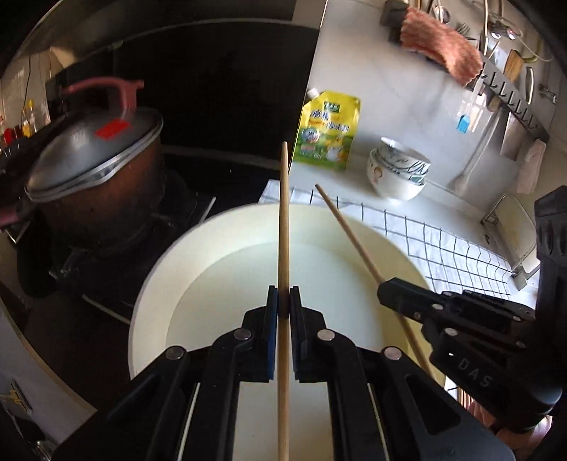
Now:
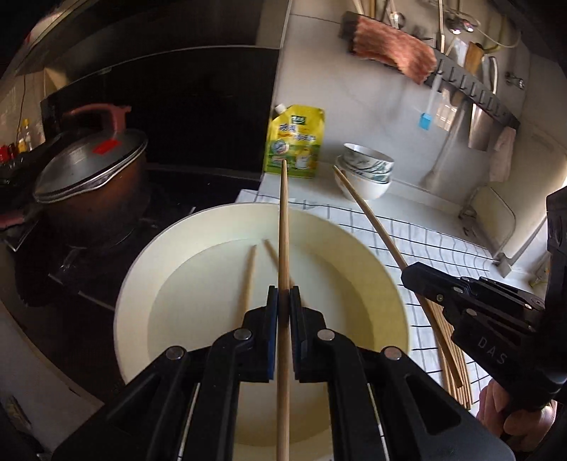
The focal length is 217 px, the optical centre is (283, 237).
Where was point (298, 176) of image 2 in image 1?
[329, 168]
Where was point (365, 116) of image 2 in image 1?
[403, 110]
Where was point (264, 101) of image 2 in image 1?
[297, 85]
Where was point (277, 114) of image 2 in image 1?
[309, 98]
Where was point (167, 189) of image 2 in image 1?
[183, 176]
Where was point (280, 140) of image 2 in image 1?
[311, 128]
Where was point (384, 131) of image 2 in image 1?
[420, 128]
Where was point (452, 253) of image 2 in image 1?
[476, 263]
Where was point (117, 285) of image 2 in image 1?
[126, 291]
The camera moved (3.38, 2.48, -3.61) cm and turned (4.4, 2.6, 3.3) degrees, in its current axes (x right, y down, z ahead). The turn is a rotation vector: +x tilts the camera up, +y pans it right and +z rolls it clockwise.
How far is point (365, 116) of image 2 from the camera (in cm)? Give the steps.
In image 1: (403, 110)
Lens distortion: too large to triangulate
Depth by eye ≈ 43.1 cm
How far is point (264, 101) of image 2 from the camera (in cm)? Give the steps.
In image 1: (297, 85)
Lens distortion: too large to triangulate
Depth by eye ≈ 36.3 cm
